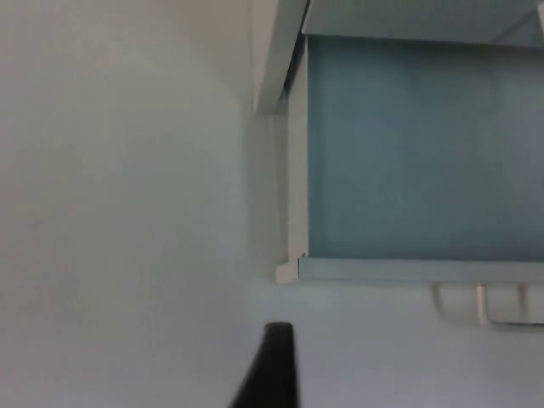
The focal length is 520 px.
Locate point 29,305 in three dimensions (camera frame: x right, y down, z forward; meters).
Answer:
(-0.150, 0.056, 0.320)

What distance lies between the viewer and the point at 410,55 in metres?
0.375

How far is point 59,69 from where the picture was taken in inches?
14.71

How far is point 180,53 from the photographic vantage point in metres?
0.393

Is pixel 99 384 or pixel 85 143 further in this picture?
pixel 85 143

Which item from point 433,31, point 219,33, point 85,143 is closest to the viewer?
point 433,31

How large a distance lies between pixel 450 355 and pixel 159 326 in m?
0.193

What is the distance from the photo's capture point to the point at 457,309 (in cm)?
36.3

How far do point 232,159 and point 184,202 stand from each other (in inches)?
1.85

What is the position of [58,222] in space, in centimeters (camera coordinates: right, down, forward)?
(-14.0, 0.6, 33.9)

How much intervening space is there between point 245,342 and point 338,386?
0.066 m

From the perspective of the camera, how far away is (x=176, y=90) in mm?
382

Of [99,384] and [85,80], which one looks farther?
[85,80]

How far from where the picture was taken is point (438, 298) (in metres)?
0.363

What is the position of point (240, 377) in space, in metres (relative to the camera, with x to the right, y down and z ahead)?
(-0.021, 0.103, 0.327)

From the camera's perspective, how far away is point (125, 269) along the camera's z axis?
0.336 metres

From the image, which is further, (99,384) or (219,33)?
(219,33)

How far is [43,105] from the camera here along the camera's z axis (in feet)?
1.191

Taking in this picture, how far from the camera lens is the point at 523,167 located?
37.3cm

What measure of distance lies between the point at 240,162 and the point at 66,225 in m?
0.123

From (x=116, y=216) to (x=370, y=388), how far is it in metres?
0.200

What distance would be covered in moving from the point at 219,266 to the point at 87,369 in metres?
0.100

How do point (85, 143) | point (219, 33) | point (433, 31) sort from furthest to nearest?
1. point (219, 33)
2. point (85, 143)
3. point (433, 31)
